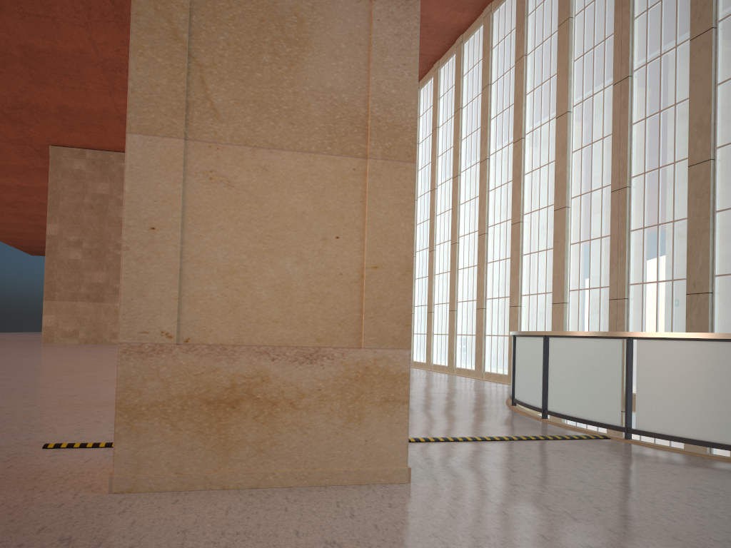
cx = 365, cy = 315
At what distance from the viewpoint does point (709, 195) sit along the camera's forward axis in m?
16.5

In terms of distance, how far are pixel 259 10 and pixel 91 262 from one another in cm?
5482

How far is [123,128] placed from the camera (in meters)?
50.2

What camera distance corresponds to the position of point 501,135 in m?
28.4

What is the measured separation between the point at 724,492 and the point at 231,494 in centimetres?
526

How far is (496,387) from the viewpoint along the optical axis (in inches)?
812

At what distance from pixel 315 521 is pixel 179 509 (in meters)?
1.26

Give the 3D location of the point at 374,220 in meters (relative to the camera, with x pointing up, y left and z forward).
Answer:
(1.04, -0.10, 6.87)

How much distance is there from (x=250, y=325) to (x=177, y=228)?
3.99 ft

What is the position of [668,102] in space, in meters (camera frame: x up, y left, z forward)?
(6.18, -8.79, 18.32)

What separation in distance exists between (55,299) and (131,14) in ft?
181

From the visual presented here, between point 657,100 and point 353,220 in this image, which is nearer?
point 353,220

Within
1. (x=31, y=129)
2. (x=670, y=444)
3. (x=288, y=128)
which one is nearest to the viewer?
(x=288, y=128)

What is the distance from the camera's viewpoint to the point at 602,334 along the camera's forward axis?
424 inches

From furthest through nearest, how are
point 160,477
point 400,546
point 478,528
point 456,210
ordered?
point 456,210, point 160,477, point 478,528, point 400,546

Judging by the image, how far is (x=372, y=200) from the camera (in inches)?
270

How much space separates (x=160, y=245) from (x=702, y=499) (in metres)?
6.11

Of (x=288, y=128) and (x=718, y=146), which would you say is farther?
(x=718, y=146)

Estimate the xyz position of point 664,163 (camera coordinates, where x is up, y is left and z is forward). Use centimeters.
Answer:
(441, -871, 1836)

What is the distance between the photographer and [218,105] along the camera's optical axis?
6.48m

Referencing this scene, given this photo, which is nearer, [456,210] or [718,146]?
[718,146]

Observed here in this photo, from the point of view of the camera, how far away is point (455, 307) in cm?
3242

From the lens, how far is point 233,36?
654 centimetres
